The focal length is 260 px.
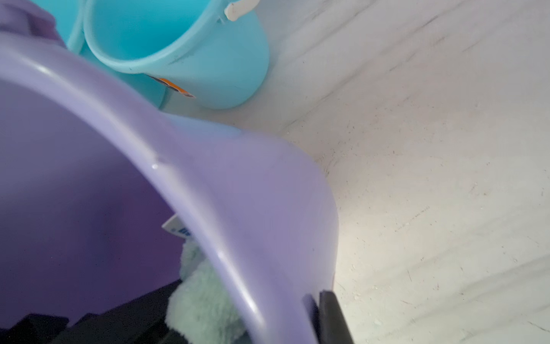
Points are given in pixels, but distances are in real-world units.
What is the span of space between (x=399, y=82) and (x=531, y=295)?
298 millimetres

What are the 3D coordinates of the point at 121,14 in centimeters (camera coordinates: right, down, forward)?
(-21.7, -21.2, 39.4)

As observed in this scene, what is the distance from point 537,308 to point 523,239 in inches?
2.78

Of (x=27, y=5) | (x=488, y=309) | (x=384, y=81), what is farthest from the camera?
(x=384, y=81)

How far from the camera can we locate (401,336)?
0.310 metres

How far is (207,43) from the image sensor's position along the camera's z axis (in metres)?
0.309

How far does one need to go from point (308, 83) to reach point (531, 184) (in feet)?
1.100

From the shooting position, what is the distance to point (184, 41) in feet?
0.942

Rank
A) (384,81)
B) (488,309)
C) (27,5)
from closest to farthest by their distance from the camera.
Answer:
1. (27,5)
2. (488,309)
3. (384,81)

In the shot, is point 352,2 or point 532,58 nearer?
point 532,58

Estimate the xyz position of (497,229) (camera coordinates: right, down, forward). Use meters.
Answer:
(0.276, 0.066, 0.288)

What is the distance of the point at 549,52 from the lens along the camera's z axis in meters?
0.295

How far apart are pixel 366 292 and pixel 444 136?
224 millimetres

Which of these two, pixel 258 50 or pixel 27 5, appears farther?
pixel 258 50

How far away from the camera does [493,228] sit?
29.0 cm

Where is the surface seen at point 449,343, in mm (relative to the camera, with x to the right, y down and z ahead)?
(209, 190, 289)

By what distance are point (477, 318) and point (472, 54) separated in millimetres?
327

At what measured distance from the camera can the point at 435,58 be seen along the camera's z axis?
1.155 feet

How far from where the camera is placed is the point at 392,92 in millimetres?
368

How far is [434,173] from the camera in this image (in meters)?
0.326

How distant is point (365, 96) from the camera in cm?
38.3

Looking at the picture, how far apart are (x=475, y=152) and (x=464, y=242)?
11.1 cm

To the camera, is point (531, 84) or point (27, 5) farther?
point (531, 84)
